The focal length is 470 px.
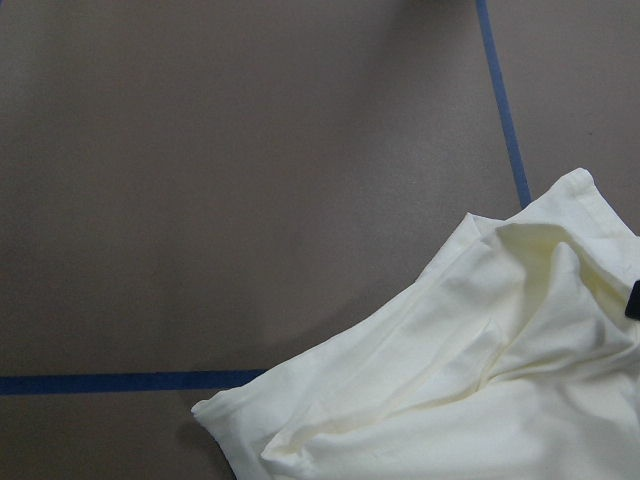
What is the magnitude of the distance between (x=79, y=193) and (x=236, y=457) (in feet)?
0.627

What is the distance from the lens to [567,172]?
0.366 metres

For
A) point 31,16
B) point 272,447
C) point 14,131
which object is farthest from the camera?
point 31,16

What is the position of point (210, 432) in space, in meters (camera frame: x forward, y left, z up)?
(0.249, 0.059, -0.102)

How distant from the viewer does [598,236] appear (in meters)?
0.343

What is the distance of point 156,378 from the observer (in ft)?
0.874

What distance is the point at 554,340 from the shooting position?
0.281 m

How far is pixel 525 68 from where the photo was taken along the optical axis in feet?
1.316

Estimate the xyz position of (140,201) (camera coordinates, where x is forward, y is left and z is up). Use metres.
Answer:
(0.305, 0.118, 0.027)

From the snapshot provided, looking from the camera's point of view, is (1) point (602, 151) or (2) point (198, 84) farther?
(1) point (602, 151)

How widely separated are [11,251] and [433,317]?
25.9cm

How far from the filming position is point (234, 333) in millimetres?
282

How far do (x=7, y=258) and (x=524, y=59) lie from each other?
16.65 inches

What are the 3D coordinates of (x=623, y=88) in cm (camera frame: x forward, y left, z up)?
(41.0, -26.9, 13.7)

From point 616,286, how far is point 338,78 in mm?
249

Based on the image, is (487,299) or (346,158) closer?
(487,299)

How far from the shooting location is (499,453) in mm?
260

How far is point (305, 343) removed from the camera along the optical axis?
286mm

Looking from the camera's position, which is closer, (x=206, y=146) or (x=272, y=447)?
(x=272, y=447)

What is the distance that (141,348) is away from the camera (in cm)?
27.1

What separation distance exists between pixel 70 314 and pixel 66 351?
21 millimetres

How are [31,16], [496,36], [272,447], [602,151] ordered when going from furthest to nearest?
[496,36] > [602,151] > [31,16] > [272,447]

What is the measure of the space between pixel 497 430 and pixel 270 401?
13.0cm
